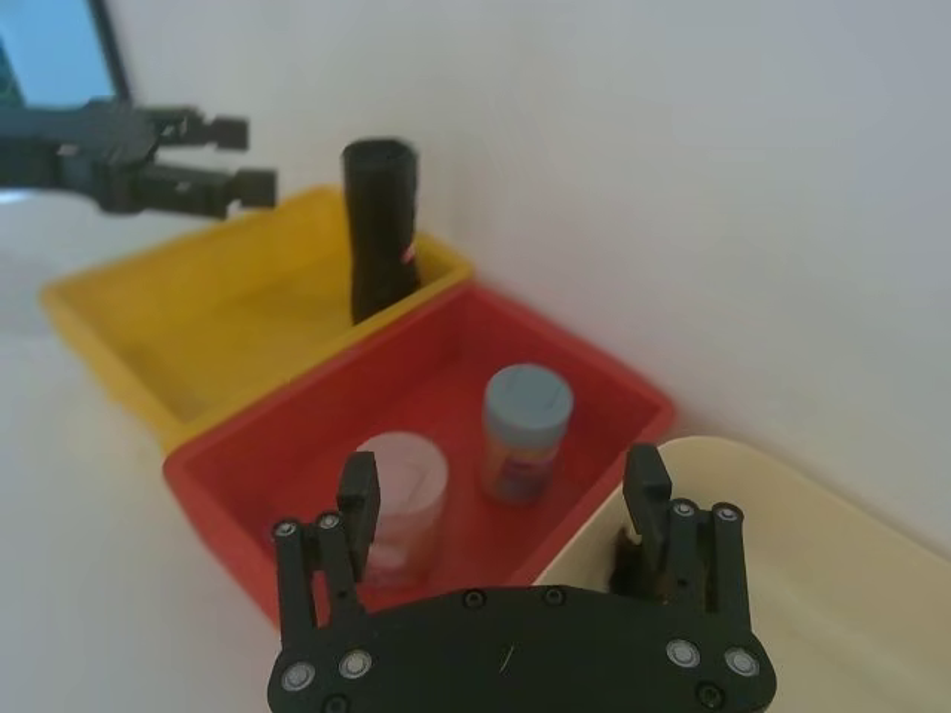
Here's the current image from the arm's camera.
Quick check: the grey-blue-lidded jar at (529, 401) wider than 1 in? Yes
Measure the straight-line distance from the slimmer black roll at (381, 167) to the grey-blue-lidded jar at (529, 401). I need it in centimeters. The distance is about 16.4 cm.
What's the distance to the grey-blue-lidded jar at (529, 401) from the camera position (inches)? The grey-blue-lidded jar at (529, 401) sits about 12.8 in away.
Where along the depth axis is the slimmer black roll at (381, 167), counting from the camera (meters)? I'd say 0.346 m.
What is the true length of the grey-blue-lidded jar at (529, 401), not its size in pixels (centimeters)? It measures roughly 8.6 cm.
